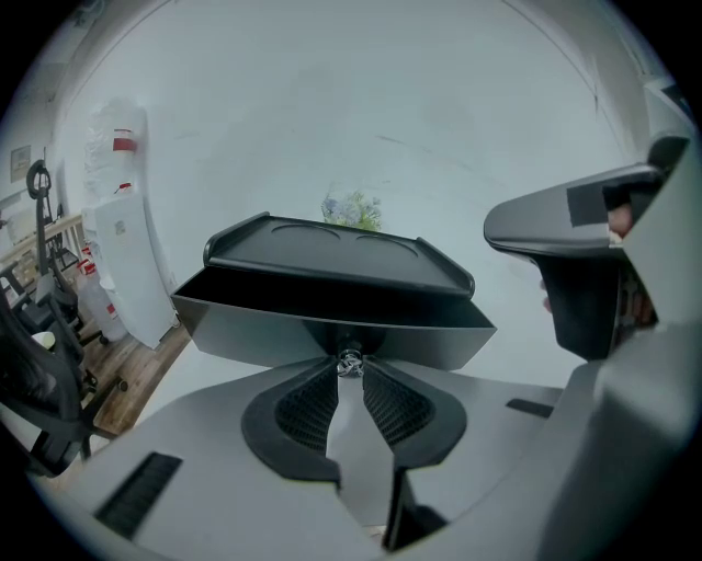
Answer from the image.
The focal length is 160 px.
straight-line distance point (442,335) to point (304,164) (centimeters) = 54.4
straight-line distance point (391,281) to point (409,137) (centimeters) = 50.9
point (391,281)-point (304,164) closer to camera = point (391,281)
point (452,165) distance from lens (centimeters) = 41.2
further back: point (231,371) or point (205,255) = point (231,371)
